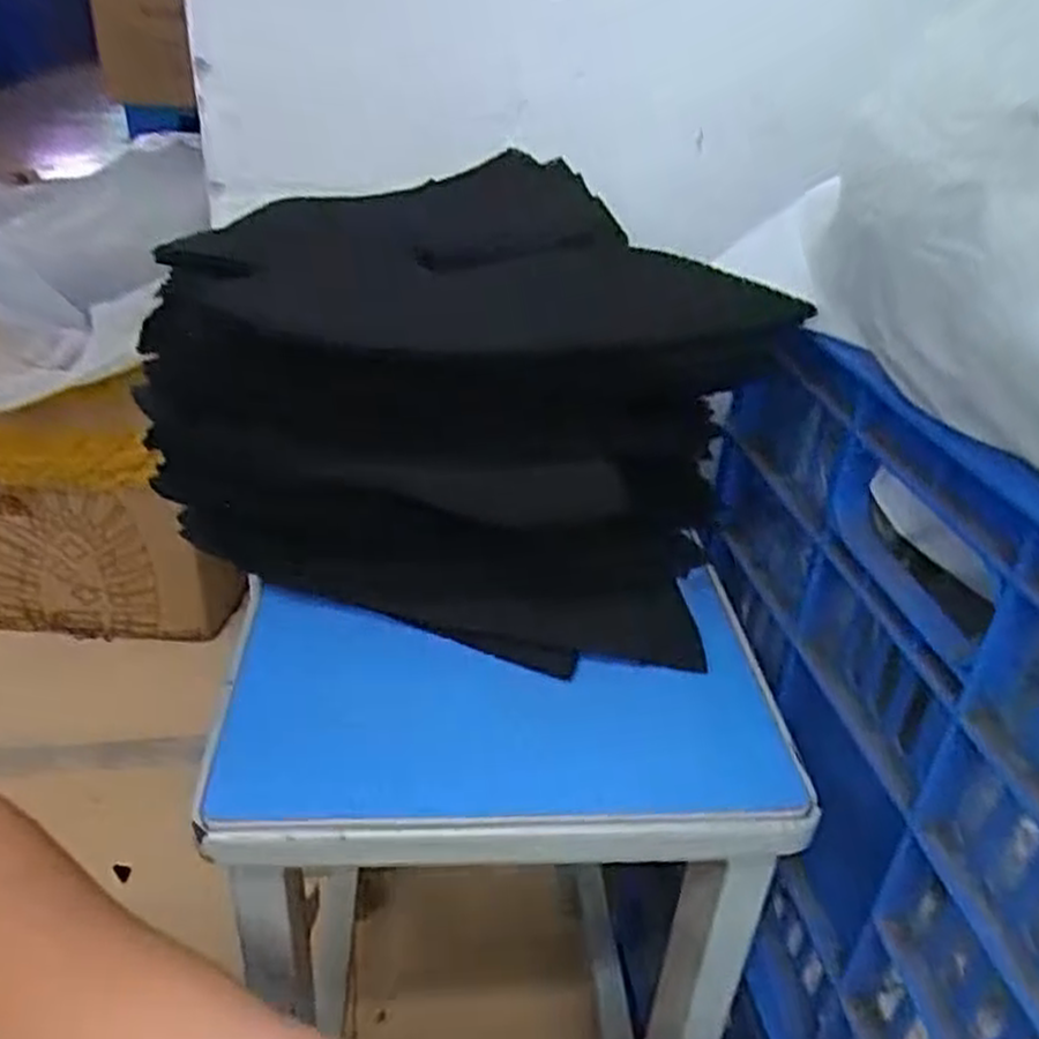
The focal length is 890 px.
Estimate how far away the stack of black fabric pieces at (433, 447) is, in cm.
38.9
